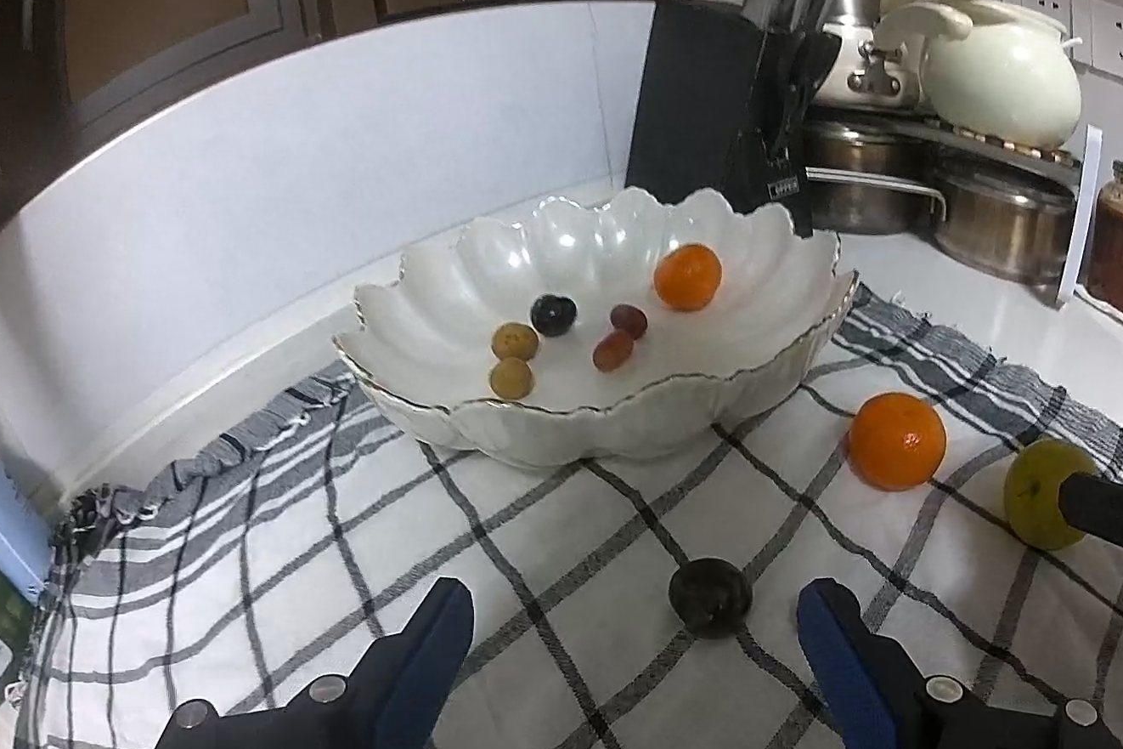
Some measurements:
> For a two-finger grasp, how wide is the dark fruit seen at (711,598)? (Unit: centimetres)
approximately 2.9 centimetres
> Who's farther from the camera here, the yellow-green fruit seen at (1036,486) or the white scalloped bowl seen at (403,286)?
the white scalloped bowl
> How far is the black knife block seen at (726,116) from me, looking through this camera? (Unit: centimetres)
approximately 31.7 centimetres
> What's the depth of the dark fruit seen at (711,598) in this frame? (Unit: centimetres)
approximately 16.8 centimetres
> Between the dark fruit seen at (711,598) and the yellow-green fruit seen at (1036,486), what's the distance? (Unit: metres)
approximately 0.142 metres
